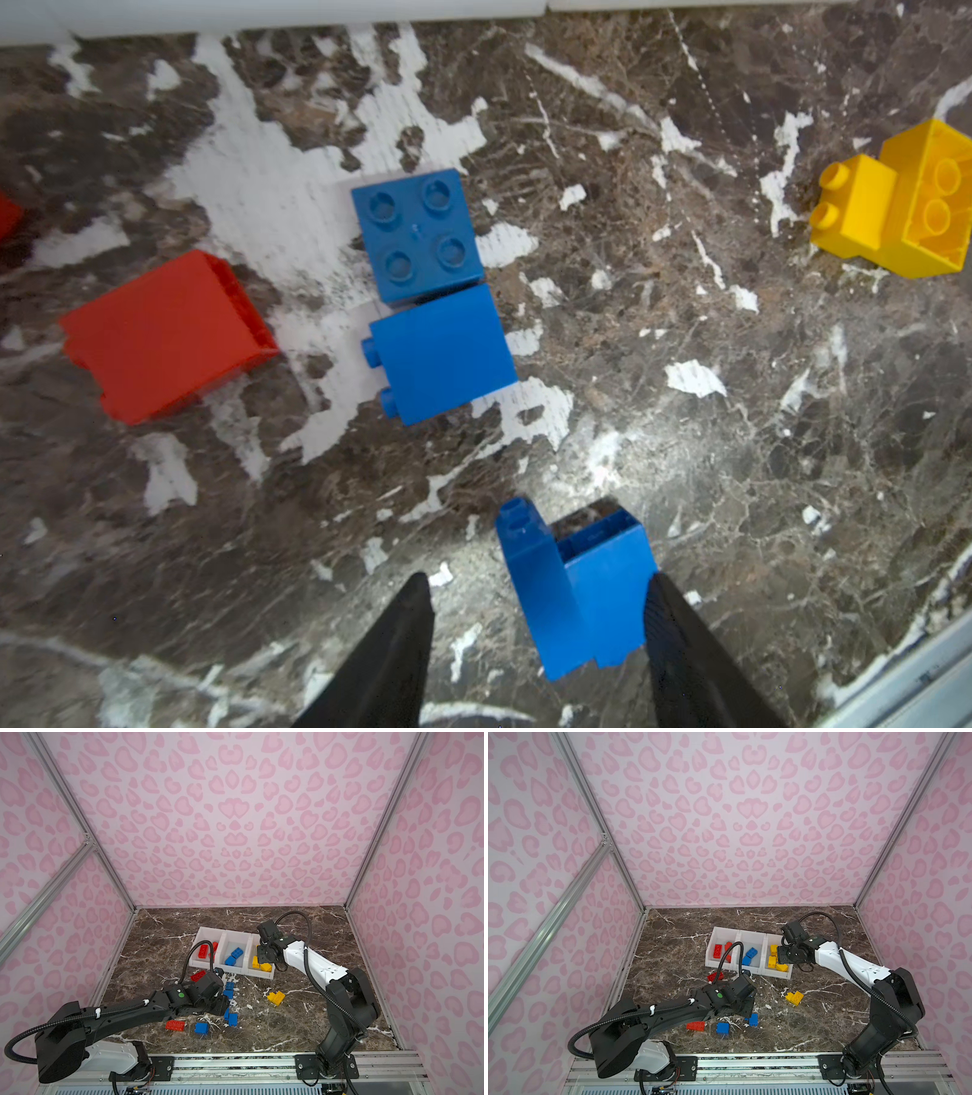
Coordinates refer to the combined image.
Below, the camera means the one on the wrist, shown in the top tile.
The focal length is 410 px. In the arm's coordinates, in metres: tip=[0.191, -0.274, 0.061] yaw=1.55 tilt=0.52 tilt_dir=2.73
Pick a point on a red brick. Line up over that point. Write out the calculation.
Red brick: at (163, 334)
Going straight down, the gripper lands at: (513, 550)
Gap right in the picture ≈ -0.095 m
Gap up in the picture ≈ 0.058 m
Picture right, in the arm's axes = (cos(yaw), sin(yaw)) = (cos(1.55), sin(1.55)) = (0.021, 1.000)
Picture up, in the arm's axes = (-sin(yaw), cos(yaw)) = (-1.000, 0.021)
Move = gap right × picture right + gap up × picture up = -0.095 × (0.021, 1.000) + 0.058 × (-1.000, 0.021) = (-0.060, -0.094) m
Goal = tip + move = (0.191, -0.274) + (-0.060, -0.094) = (0.131, -0.368) m
Distance to move = √((-0.060)² + (-0.094)²) = 0.112 m
Lined up to begin with (within 0.02 m)? 0.112 ≥ 0.02, so no
